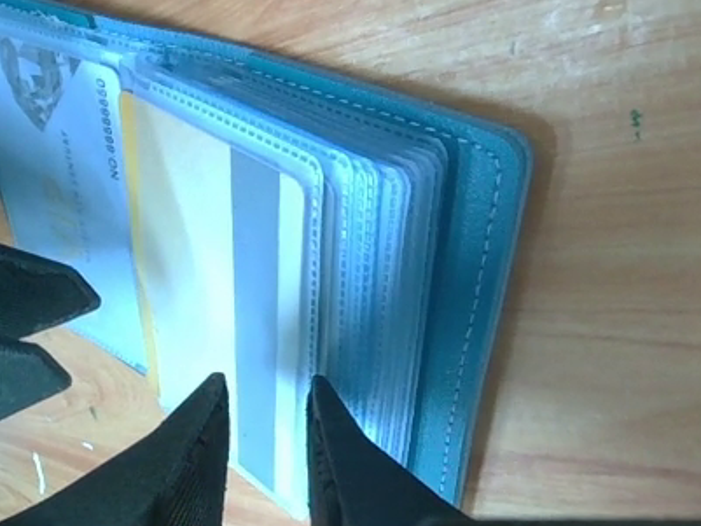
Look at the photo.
Tell me if the spot at pixel x=390, y=373 is beyond 10 centimetres from the camera. (yes/no)

Yes

Is the spot at pixel x=579, y=261 out past 8 centimetres from the camera? (yes/no)

Yes

camera to the spot at pixel x=233, y=95 distance pls
Use a full sentence.

The distance from the camera to the spot at pixel x=233, y=95 is 13.5 centimetres.

I want to know how far the spot at pixel x=642, y=58 is from the camera. Use a full sentence.

The camera is separated from the spot at pixel x=642, y=58 by 10.4 centimetres.

Please report the distance between the lens and the spot at pixel x=472, y=502. Use a full sentence.

The camera depth at the spot at pixel x=472, y=502 is 16.1 centimetres.

please estimate depth for the spot at pixel x=436, y=289
Use a full sentence.

The spot at pixel x=436, y=289 sits 13.6 centimetres from the camera.

